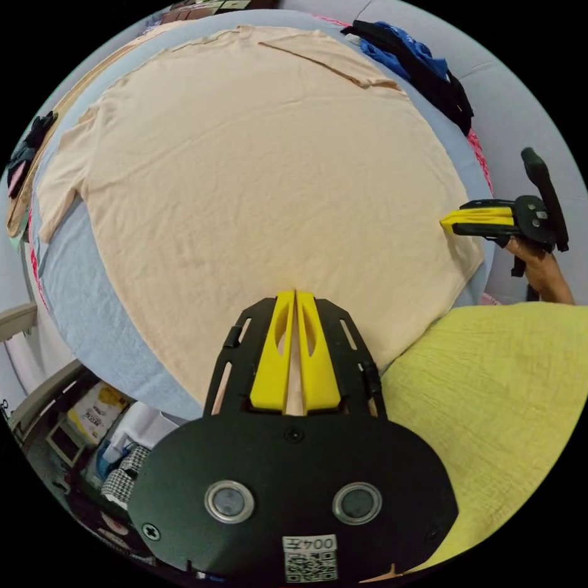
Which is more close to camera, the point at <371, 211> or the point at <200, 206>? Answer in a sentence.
Of the two, the point at <371, 211> and the point at <200, 206>, the one nearest the camera is the point at <200, 206>.

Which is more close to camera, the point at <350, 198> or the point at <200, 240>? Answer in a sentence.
Of the two, the point at <350, 198> and the point at <200, 240>, the one nearest the camera is the point at <200, 240>.

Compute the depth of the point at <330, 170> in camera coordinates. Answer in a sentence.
The distance between the lens and the point at <330, 170> is 0.20 meters.

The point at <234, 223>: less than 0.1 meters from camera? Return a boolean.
false

